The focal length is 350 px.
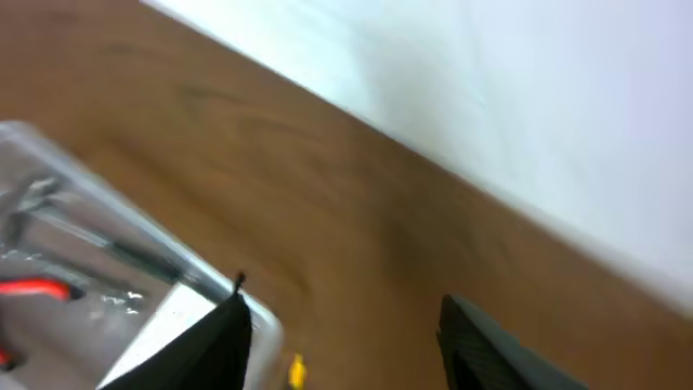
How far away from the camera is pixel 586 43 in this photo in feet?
1.033

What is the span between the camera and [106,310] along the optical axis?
14.29 inches

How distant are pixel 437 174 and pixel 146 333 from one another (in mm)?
424

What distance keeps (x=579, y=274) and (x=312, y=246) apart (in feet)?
1.378

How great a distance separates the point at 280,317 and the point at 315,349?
0.054 meters

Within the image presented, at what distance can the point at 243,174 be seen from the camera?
456 millimetres

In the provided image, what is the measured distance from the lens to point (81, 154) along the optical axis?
0.411 metres

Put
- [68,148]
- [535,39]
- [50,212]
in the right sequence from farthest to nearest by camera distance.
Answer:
[68,148] > [50,212] > [535,39]

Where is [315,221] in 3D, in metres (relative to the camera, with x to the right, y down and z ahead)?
(-0.036, 0.036, 0.459)

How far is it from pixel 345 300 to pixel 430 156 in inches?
9.99

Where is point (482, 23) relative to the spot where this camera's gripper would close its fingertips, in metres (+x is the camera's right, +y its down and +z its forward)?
(0.134, -0.199, 0.241)

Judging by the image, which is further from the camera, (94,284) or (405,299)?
(405,299)

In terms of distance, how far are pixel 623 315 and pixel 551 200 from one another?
212 millimetres

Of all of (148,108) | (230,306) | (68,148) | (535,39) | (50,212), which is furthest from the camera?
(148,108)

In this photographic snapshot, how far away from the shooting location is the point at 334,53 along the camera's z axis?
1.456 ft

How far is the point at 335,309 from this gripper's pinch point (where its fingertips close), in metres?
0.347

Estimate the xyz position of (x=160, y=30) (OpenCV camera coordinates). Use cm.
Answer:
(-26.2, -23.3, 50.0)

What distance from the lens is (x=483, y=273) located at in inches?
19.54

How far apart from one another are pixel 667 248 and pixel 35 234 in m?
0.818

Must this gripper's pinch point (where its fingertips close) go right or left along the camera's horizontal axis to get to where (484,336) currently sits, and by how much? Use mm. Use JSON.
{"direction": "right", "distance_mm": 29}

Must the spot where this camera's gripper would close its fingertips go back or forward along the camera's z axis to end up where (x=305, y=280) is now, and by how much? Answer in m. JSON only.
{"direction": "forward", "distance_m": 0.334}

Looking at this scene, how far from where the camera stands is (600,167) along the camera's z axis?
1.410 feet

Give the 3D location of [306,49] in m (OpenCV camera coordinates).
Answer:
(-0.047, -0.187, 0.455)

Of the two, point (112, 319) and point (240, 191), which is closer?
point (112, 319)

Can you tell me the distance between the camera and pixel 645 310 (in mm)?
548

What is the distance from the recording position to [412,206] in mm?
505

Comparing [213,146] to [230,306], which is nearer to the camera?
[230,306]
